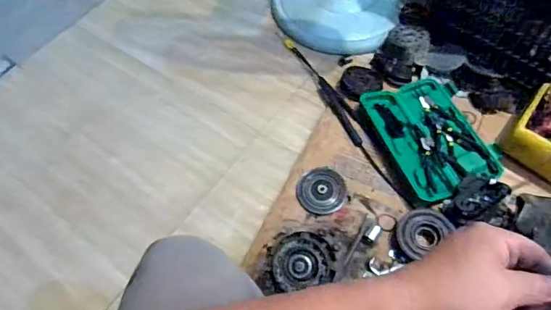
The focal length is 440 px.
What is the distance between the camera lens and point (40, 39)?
1365mm

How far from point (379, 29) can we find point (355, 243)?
60.8cm

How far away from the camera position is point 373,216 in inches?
36.16

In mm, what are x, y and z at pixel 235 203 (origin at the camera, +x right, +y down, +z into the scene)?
(-88, 107, 974)

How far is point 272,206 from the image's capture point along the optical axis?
95.7 cm

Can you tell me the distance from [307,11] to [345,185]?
53.2 centimetres

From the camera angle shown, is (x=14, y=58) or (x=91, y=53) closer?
(x=91, y=53)

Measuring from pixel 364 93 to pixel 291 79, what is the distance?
199 millimetres

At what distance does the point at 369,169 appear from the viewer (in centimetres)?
98.4

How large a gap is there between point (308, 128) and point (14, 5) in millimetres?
965

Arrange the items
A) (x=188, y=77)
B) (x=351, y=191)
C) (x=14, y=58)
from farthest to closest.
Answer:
(x=14, y=58) > (x=188, y=77) > (x=351, y=191)

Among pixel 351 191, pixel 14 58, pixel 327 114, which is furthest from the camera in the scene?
pixel 14 58

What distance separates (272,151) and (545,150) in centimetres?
54.6

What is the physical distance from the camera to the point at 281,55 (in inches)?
46.88

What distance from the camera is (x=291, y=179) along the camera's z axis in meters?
0.980

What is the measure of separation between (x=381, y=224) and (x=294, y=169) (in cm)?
22.2

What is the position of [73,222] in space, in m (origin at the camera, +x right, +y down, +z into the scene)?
(-0.445, 0.149, 0.978)

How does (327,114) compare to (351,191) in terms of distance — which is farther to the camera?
(327,114)

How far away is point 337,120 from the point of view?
1053 mm

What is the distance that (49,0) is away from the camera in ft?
4.514

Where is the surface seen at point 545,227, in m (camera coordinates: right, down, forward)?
(0.522, 0.139, 0.858)

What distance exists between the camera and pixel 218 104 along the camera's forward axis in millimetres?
1129

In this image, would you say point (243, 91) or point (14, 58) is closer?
point (243, 91)
